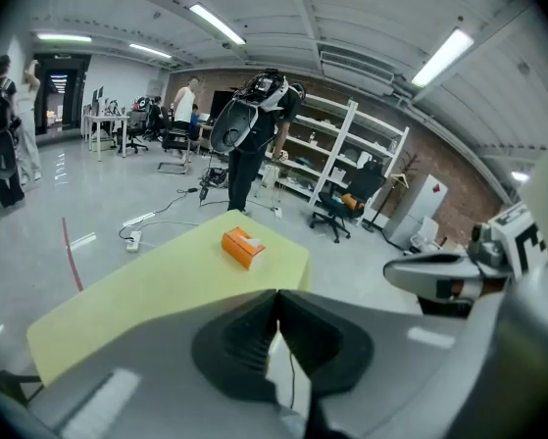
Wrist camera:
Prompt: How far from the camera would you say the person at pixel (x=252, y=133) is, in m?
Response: 1.1 m

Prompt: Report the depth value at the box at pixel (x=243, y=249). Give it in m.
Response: 0.5 m

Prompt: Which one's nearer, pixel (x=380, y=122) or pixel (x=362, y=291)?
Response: pixel (x=362, y=291)

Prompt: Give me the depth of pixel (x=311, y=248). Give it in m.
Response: 1.5 m

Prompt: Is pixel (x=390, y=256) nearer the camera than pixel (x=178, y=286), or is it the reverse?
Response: pixel (x=178, y=286)

